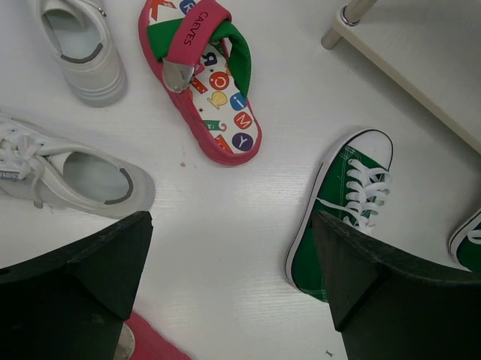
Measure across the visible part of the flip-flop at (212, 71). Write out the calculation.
Actual size: about 11.6 cm
Edge pixels: (169, 96), (248, 51)
Size in pixels = sqrt((248 - 169)^2 + (96 - 51)^2) = 91 px
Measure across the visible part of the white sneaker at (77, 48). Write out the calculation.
Actual size: about 6.3 cm
Edge pixels: (54, 57), (111, 37)
Size in pixels = sqrt((111 - 54)^2 + (57 - 37)^2) = 60 px
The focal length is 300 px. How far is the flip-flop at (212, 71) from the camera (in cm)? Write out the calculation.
Distance = focal length * actual size / size in pixels = 300 * 11.6 / 91 = 38.2 cm
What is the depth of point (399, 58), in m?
0.41
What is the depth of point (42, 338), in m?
0.07
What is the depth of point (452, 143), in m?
0.50
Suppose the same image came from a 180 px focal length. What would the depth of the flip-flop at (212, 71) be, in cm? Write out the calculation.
Distance = focal length * actual size / size in pixels = 180 * 11.6 / 91 = 22.9 cm
